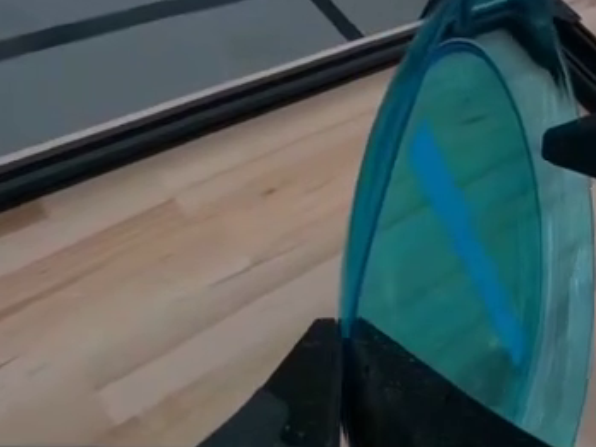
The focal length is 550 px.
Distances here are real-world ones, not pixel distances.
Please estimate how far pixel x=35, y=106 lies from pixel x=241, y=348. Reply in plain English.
approx 1315 mm
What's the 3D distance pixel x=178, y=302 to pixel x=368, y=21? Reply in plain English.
1873 mm or so.
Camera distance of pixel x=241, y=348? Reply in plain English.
Close to 337 mm.
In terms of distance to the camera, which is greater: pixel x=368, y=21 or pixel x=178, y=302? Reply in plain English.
Pixel x=368, y=21.
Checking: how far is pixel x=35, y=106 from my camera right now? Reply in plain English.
It's 1425 mm away.
